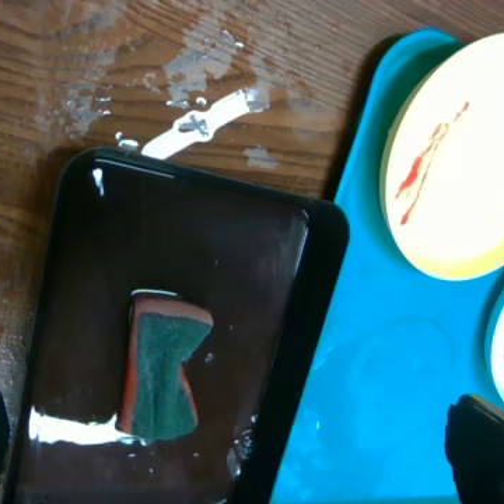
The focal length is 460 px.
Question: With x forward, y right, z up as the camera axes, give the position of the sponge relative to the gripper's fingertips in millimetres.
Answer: (200, -35, -12)

